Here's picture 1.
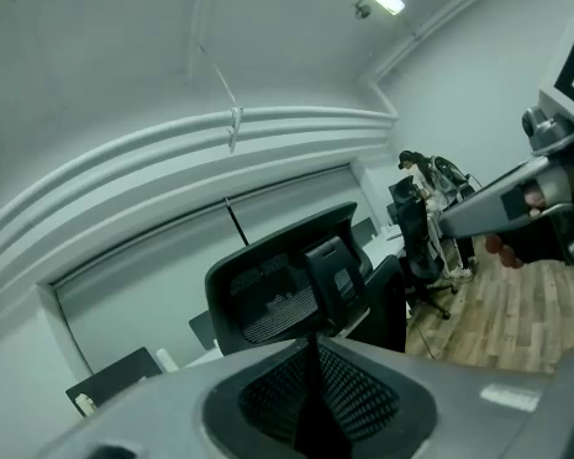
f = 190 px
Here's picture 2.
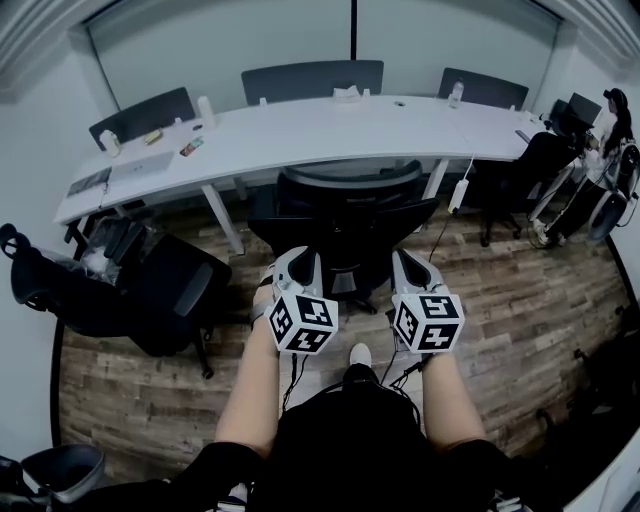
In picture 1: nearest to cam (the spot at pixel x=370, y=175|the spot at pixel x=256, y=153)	The spot at pixel x=256, y=153
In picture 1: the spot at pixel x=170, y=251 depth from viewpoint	4.4 ft
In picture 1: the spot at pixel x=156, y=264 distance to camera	4.2 ft
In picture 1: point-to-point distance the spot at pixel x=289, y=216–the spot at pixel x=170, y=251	3.5 ft
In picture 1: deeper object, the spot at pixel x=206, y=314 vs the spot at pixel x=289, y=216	The spot at pixel x=289, y=216
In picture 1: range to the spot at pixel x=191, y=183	4.5 ft
